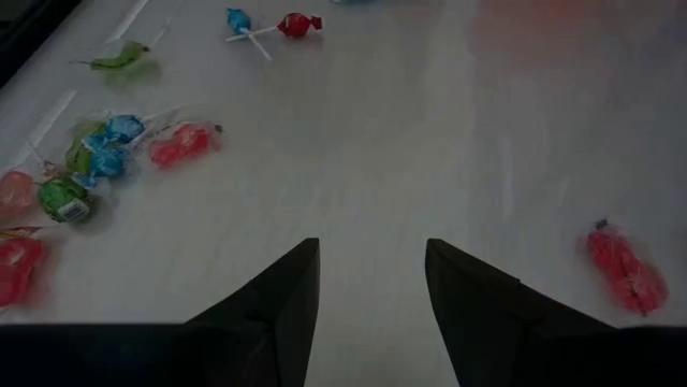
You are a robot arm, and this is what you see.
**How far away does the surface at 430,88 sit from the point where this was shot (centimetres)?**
27.3 cm

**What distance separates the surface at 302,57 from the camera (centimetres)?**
30.2 cm

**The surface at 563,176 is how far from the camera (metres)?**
0.227 m

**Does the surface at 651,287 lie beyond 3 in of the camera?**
Yes

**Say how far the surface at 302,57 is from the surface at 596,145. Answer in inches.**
9.3 in

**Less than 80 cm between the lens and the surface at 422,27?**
Yes

